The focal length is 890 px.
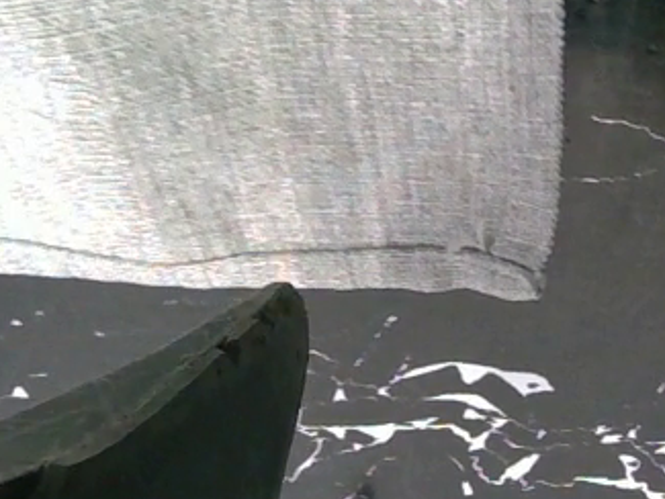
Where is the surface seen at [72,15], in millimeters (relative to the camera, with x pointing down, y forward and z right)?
(-38, 154, -41)

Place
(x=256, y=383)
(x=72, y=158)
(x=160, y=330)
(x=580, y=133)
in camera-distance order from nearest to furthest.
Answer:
(x=256, y=383)
(x=580, y=133)
(x=72, y=158)
(x=160, y=330)

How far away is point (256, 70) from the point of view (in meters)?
0.156

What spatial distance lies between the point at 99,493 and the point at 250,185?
0.304 ft

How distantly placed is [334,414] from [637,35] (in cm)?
11.8

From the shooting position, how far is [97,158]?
17.4 cm

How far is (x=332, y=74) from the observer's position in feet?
0.504

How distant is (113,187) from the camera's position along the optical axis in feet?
0.584

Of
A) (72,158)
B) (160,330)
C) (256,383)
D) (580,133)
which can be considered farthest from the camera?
(160,330)

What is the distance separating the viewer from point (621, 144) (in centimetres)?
15.0

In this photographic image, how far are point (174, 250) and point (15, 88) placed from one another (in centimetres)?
4.2

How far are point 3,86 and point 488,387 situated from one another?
0.114 metres

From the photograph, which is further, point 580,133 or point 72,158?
point 72,158

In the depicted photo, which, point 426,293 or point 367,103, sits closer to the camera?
point 367,103

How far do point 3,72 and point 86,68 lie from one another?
0.015 meters

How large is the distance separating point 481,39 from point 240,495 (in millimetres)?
77

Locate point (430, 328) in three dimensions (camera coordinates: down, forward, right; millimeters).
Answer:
(17, 190, 21)

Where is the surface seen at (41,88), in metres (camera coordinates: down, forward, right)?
(-0.028, 0.166, -0.049)

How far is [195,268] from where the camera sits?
0.622ft

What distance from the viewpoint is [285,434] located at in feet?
0.469

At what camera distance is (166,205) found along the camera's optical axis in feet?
0.587

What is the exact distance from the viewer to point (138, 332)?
20.6 cm

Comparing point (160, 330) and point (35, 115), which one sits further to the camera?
point (160, 330)
